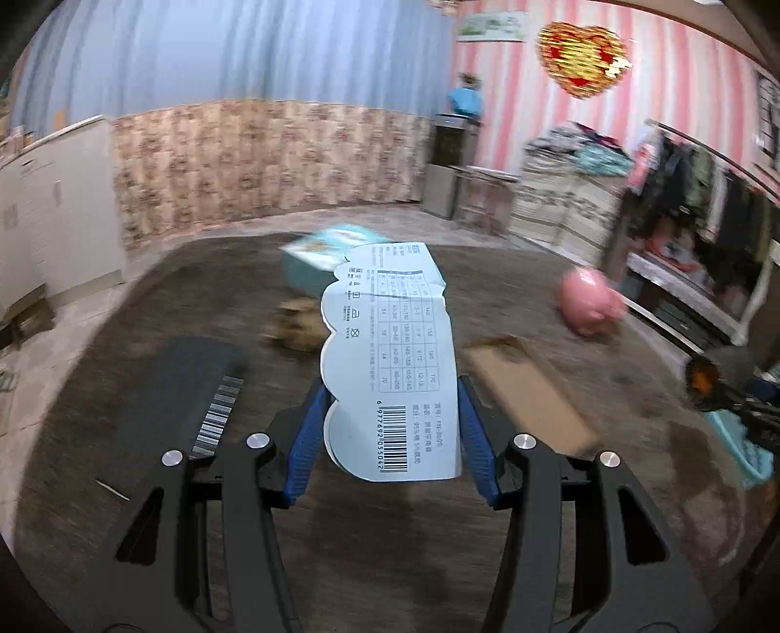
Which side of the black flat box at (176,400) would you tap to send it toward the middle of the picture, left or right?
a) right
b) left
b
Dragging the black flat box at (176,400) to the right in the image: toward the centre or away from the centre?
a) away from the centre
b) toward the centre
b
